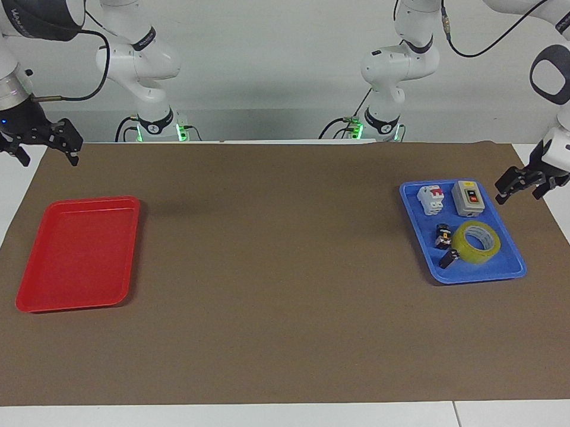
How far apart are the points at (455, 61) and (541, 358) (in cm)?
139.8
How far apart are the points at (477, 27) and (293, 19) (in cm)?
81.0
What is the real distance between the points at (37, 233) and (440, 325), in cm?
107.4
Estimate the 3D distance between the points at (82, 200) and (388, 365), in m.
0.935
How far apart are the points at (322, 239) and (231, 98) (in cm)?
109.3
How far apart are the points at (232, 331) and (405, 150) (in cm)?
82.2
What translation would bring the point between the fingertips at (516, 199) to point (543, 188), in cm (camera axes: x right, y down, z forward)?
4.3, -2.4, -2.2
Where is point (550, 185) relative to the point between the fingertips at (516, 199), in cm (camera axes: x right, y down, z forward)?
3.1, -2.7, -5.6
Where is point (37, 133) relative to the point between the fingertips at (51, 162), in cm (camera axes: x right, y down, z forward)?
2.6, -3.9, -8.2
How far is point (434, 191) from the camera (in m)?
1.039
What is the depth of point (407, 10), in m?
0.995
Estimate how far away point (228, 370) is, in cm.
81.9
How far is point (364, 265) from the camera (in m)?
0.980
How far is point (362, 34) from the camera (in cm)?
159.4
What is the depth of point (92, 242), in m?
1.002
